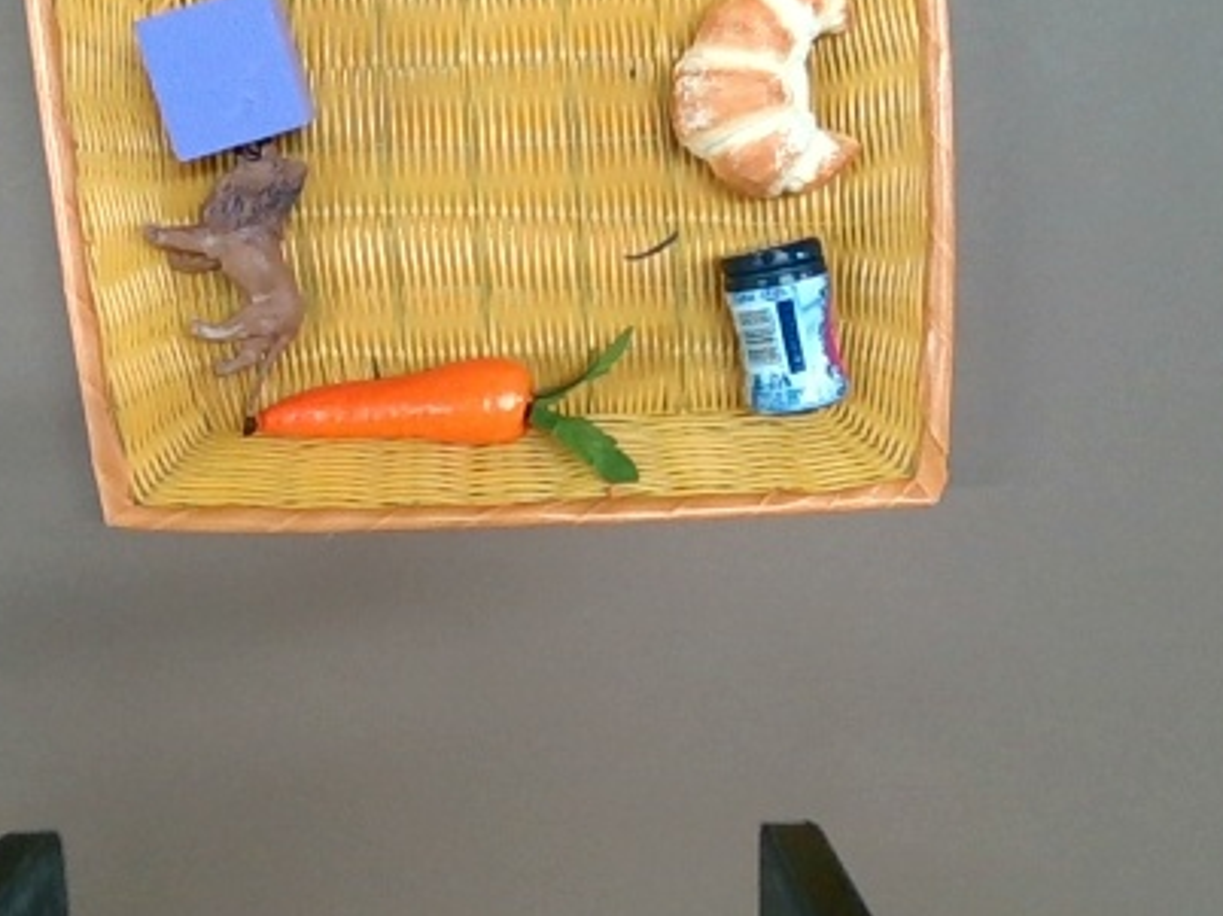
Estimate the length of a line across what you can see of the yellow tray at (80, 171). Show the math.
True size ≈ 39.2 cm
Opposite edges: (56, 215), (949, 176)
Apparent size = sqrt((949 - 56)^2 + (215 - 176)^2) = 894 px
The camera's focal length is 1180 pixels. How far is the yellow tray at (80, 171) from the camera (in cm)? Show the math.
Distance from the camera = focal length * true size / apparent size = 1180 * 39.2 / 894 = 51.7 cm
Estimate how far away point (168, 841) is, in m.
0.63
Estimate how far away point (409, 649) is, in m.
0.61
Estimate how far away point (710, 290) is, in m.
0.58
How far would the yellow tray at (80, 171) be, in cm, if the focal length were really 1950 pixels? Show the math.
Distance from the camera = focal length * true size / apparent size = 1950 * 39.2 / 894 = 85.5 cm
